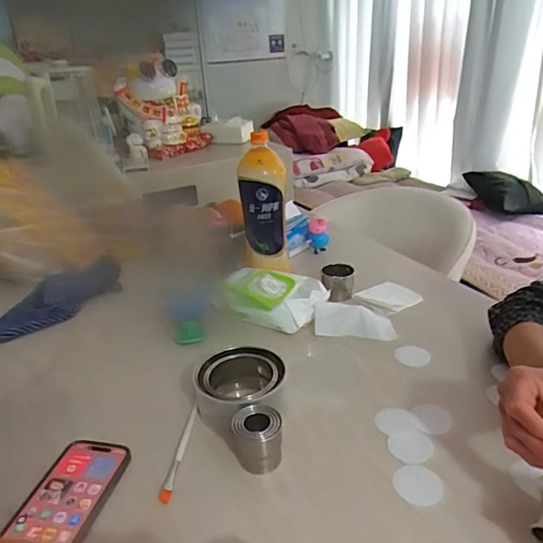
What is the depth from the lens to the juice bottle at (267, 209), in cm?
85.7
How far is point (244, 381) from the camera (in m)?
0.567
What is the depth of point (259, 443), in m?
0.495
